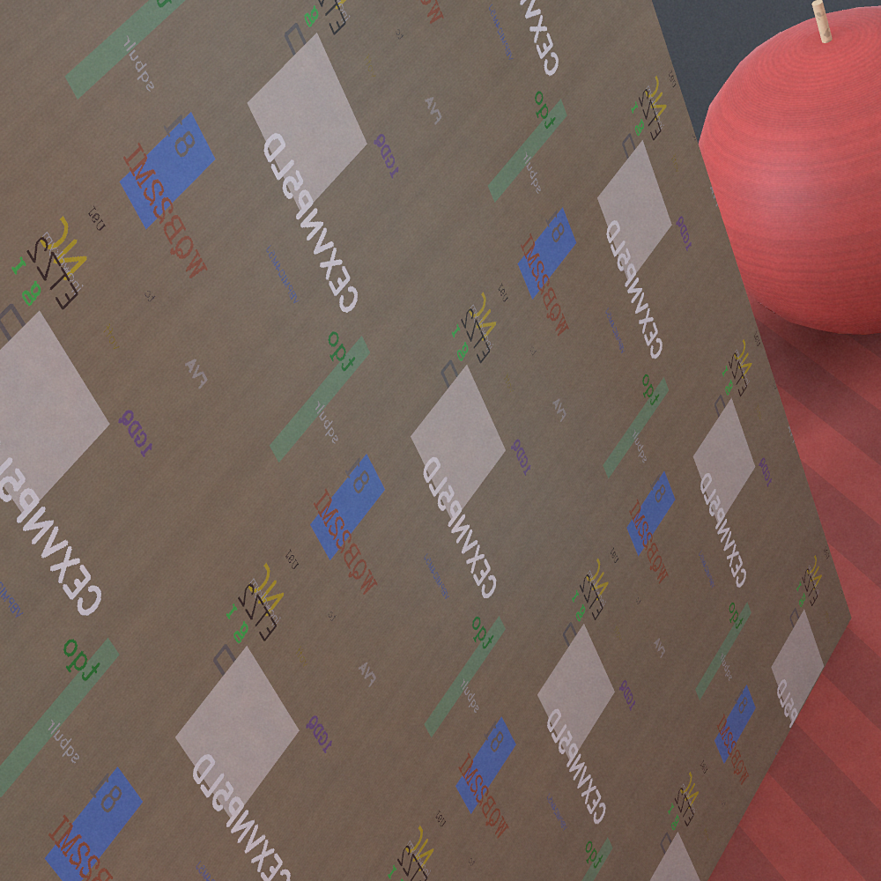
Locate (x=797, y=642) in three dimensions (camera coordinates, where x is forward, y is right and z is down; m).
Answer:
(0.377, 0.074, 0.042)

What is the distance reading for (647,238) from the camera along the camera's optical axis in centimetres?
31.4

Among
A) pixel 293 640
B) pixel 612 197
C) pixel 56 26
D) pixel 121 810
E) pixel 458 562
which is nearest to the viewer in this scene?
pixel 56 26

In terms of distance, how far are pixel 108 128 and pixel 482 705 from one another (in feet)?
0.387

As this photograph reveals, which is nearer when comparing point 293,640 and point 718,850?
point 293,640

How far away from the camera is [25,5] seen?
20.6cm

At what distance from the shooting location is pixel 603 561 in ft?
1.032

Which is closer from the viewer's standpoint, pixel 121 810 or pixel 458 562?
pixel 121 810

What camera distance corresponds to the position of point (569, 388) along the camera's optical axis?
0.300 m

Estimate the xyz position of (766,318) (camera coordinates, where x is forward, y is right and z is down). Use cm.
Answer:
(48.7, 8.7, -3.3)

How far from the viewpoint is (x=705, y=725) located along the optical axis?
350 mm

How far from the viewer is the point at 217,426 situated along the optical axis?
0.237 meters

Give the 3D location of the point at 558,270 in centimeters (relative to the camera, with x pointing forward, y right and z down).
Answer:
(29.4, 1.9, -2.7)

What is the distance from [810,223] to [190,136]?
0.227 meters

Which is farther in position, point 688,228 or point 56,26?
point 688,228

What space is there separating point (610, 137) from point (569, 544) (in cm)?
6.8

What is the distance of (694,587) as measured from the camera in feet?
1.117

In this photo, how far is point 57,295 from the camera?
21.4cm

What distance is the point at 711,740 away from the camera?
1.156 ft

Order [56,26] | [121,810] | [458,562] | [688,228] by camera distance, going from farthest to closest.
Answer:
[688,228]
[458,562]
[121,810]
[56,26]

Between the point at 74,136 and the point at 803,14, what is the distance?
7.179ft

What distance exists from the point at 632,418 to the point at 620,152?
46 millimetres

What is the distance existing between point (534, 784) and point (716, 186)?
18.7cm
